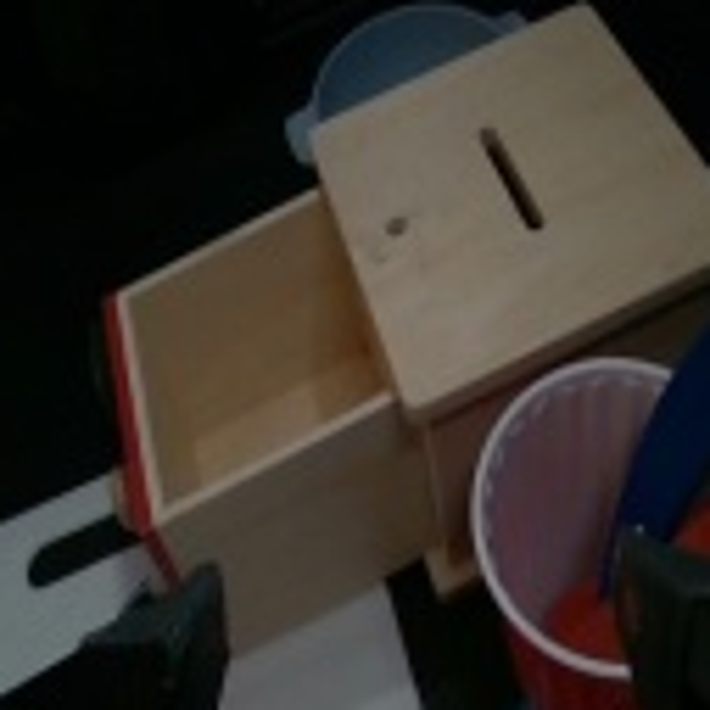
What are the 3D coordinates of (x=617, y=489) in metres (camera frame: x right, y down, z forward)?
(0.106, 0.041, 0.350)

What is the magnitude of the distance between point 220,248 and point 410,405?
0.14m

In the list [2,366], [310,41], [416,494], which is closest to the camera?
[416,494]

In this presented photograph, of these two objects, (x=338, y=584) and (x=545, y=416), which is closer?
(x=545, y=416)

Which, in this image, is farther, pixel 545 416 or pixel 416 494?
pixel 416 494

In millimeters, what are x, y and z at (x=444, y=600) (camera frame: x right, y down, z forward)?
(43, 88, 412)

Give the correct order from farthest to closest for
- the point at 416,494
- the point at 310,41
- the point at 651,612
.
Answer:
the point at 310,41 > the point at 416,494 > the point at 651,612

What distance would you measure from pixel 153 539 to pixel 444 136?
191 mm

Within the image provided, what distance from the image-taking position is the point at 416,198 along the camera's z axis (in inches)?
15.71

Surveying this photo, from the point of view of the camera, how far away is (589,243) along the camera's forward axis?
366mm

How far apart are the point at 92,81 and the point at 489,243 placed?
0.36 m

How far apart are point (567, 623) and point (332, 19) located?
1.437ft

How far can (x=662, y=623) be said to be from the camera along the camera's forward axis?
12.3 centimetres

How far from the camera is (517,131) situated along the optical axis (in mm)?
412

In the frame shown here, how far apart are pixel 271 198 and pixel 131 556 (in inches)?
8.82

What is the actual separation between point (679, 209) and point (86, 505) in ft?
1.07

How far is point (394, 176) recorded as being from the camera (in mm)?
409

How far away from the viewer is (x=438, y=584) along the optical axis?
40.9 cm

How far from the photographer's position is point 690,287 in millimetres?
352

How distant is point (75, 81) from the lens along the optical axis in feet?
2.05

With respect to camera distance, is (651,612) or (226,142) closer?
(651,612)

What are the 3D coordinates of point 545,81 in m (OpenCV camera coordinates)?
(0.091, -0.097, 0.428)

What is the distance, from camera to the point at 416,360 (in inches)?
13.74
